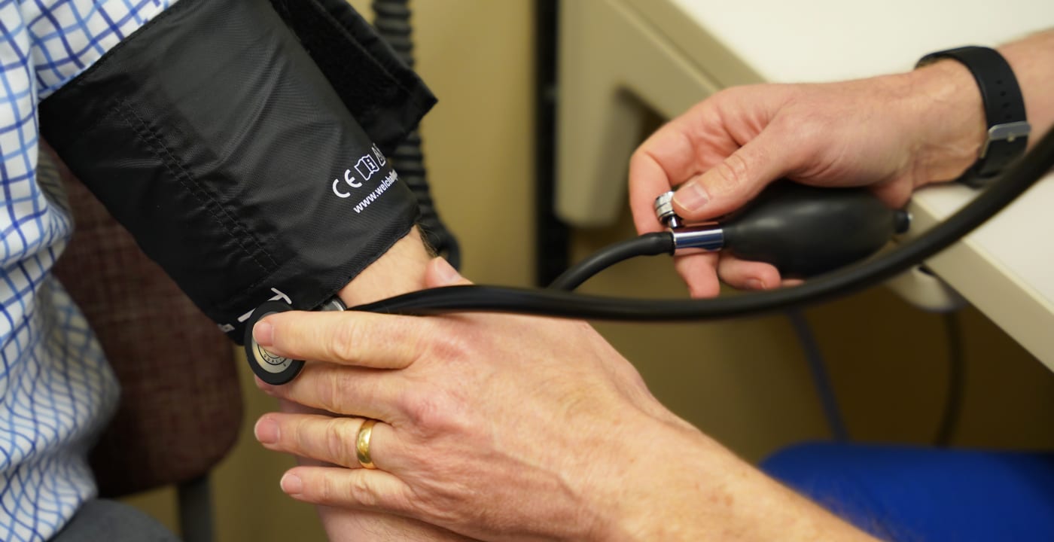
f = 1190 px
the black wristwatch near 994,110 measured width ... 0.8 in
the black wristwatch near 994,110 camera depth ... 22.7 in
